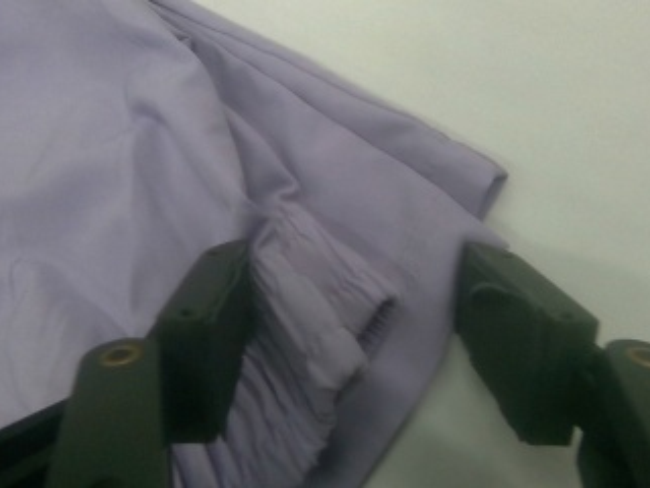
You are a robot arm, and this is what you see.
the surface at (200,295) range from camera: 7.5 centimeters
the gathered waistband located at (321,306) distance to camera: 9.7 centimeters
real distance the surface at (216,169) to the gathered waistband located at (321,306): 4.6 centimeters
the surface at (549,137)/the surface at (632,425) closer to camera: The surface at (632,425)
lens-to-surface at (405,330) distance: 9.3 centimeters
spatial distance the surface at (348,163) to the surface at (549,137): 5.6 centimeters
the surface at (348,163) depth (from camera): 10.8 centimeters
